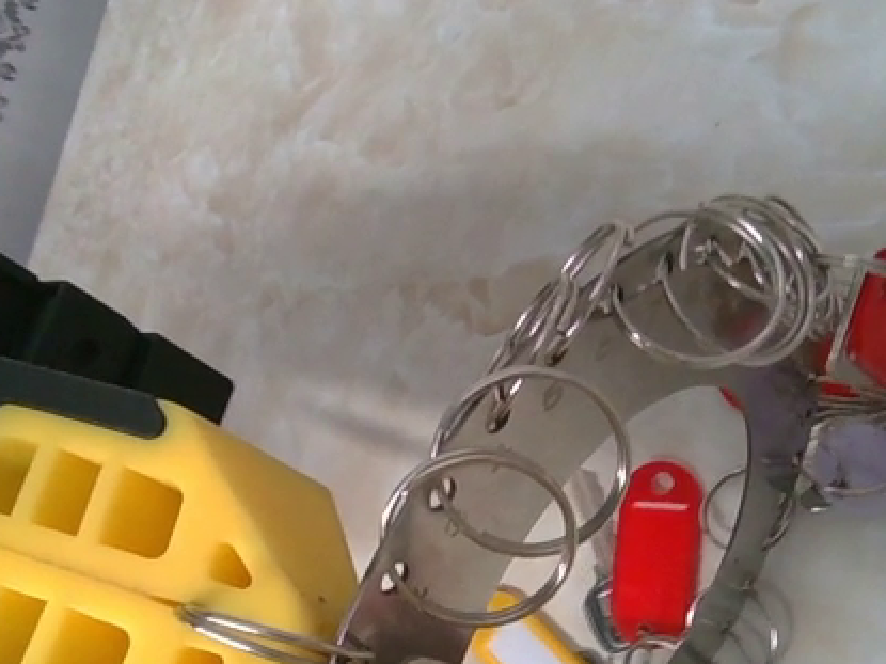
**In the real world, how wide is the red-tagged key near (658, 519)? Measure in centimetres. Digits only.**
2.0

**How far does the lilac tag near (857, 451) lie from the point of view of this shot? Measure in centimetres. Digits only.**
19.2

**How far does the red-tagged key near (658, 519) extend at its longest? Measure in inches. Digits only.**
1.7

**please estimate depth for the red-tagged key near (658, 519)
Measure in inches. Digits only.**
8.5

